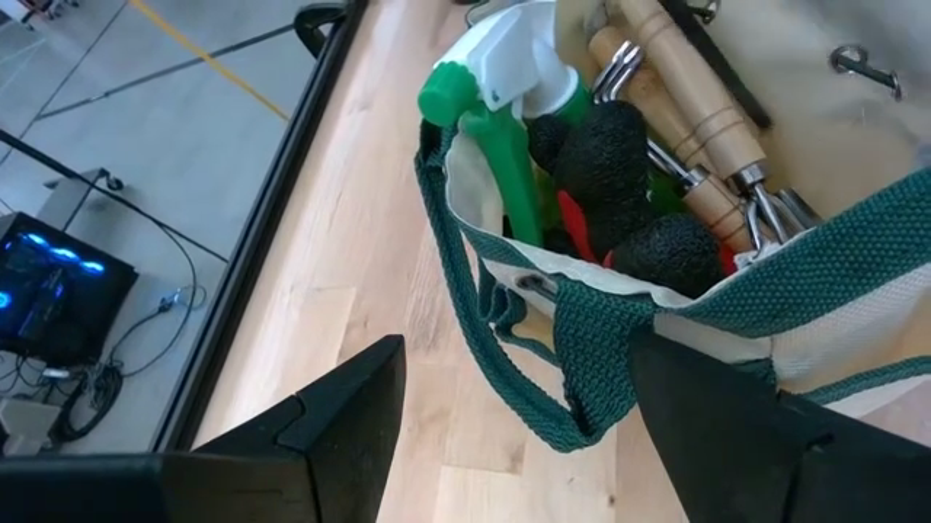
TCP centering move for the green loop handle at pixel column 582, row 385 = Right: 1.9 cm and down: 1.6 cm
fingertip-to-green spray bottle at pixel column 488, row 102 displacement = Left: 0.4 cm, up: 5.3 cm and forward: 6.4 cm
the green loop handle at pixel column 582, row 385 forward offset from the jaw tips along the gripper's pointing direction = 0.8 cm
